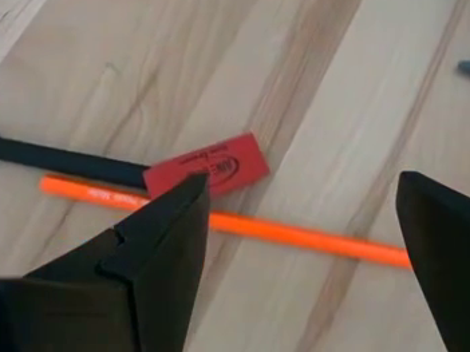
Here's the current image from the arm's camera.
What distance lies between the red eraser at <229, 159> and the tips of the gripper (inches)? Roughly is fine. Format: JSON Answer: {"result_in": 3}
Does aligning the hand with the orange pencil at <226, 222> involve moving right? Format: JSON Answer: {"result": false}
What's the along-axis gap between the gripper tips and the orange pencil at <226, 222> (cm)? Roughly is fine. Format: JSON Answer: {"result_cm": 6}
